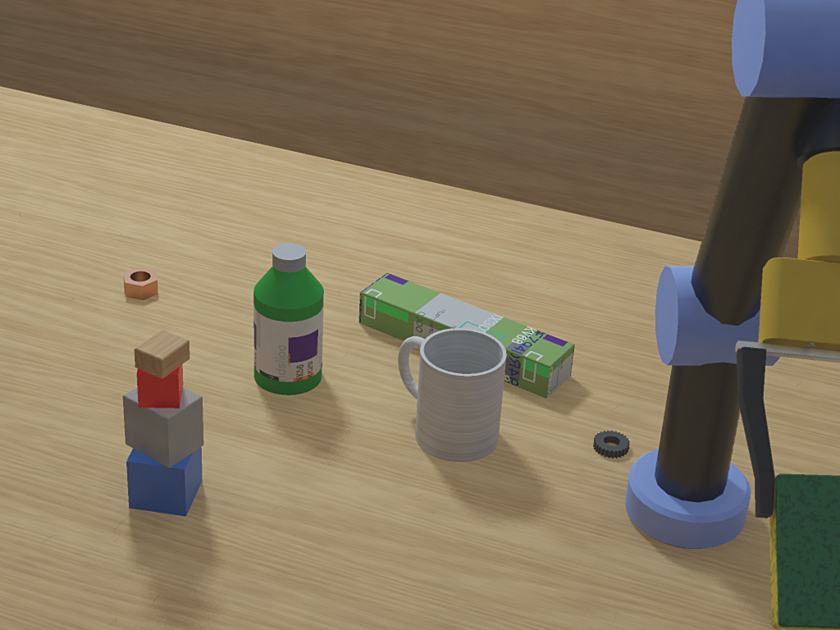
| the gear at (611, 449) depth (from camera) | 144 cm. |
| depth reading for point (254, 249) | 172 cm. |
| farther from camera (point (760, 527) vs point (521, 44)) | Point (521, 44). |
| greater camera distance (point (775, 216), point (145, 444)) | Point (145, 444). |
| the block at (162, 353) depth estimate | 128 cm. |
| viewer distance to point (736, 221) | 116 cm. |
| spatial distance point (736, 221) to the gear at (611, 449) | 34 cm. |
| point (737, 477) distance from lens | 137 cm. |
